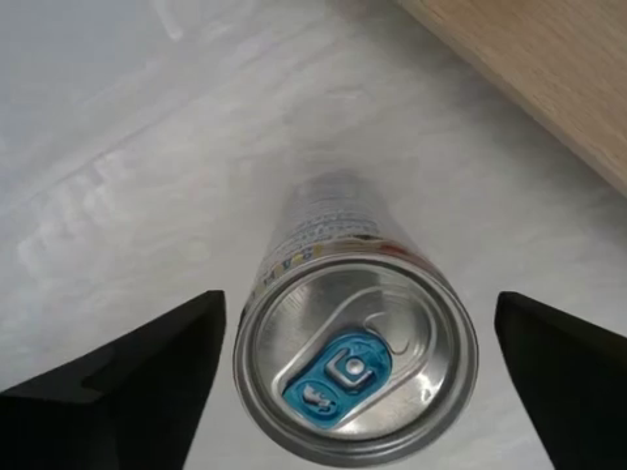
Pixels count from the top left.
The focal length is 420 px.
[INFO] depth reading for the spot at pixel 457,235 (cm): 22.5
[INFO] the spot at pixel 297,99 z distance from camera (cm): 20.7
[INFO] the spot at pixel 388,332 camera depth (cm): 9.6
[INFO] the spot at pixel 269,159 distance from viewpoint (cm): 21.4
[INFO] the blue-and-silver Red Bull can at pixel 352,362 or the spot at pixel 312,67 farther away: spot at pixel 312,67
